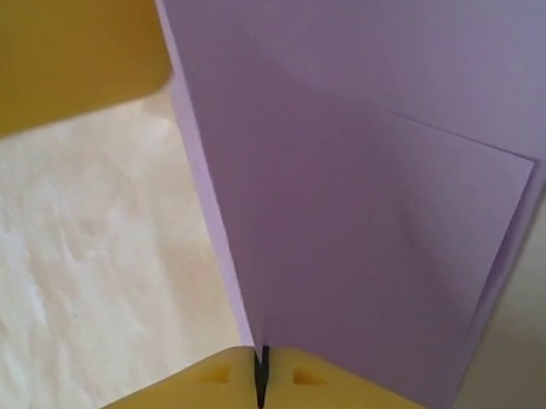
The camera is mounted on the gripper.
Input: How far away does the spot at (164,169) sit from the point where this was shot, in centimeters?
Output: 13.8
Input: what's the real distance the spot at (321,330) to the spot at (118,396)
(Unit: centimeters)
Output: 7.2
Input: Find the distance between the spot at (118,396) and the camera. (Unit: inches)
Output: 5.9
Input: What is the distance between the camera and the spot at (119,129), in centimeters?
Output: 14.8
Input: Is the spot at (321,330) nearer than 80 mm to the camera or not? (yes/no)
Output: no
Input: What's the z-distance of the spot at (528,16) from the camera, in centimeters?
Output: 8.9
